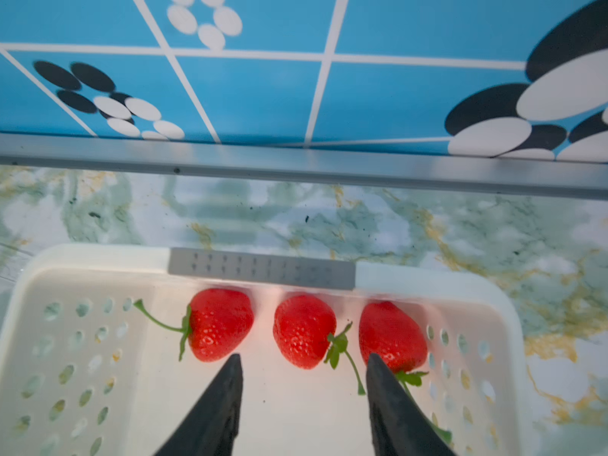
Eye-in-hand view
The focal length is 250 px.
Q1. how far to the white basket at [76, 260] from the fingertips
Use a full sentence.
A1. The separation between the fingertips and the white basket at [76, 260] measures 10.0 cm.

